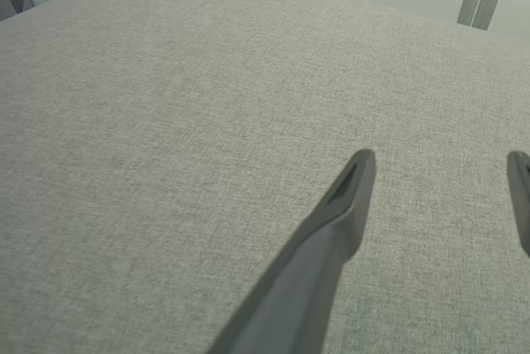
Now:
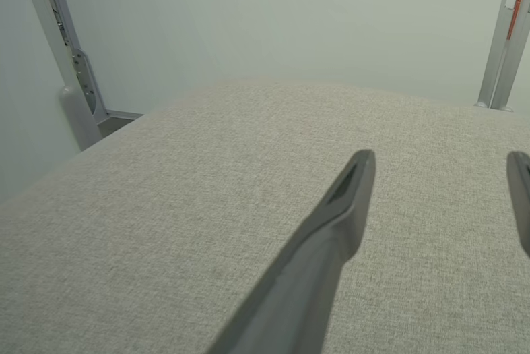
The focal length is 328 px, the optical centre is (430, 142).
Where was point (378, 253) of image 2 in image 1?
[317, 152]
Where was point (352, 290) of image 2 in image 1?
[280, 189]
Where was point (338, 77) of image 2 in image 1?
out of view
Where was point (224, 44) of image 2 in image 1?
out of view
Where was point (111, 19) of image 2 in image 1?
out of view
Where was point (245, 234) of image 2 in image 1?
[157, 124]
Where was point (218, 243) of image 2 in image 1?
[123, 130]
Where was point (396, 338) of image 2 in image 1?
hidden
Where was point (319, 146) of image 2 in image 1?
[260, 39]
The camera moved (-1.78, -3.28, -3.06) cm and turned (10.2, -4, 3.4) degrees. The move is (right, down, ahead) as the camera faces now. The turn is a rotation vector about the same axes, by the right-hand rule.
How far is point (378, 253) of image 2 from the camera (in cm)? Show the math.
Same point in image 1: (317, 152)
Lens distortion: small
Without the rotation = (317, 152) rotated by (-10.2, 4, -3.4) degrees = (342, 217)
Shift in x = 342 − 378 = -36 px
Pixels from centre = 342 − 430 = -88 px
Depth = (focal length × move right − pixels from centre × move ahead) ÷ shift = (328 × (-1.78) − (-88) × (-3.06)) ÷ (-36) = (-583.84 − 269.28) ÷ (-36) = -853.12 ÷ (-36) = 23.7 cm
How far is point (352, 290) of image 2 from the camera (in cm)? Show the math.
Same point in image 1: (280, 189)
Lens distortion: small
Without the rotation = (280, 189) rotated by (-10.2, 4, -3.4) degrees = (306, 257)
Shift in x = 306 − 352 = -46 px
Pixels from centre = 306 − 430 = -124 px
Depth = (focal length × move right − pixels from centre × move ahead) ÷ shift = (328 × (-1.78) − (-124) × (-3.06)) ÷ (-46) = (-583.84 − 379.44) ÷ (-46) = -963.28 ÷ (-46) = 20.9 cm
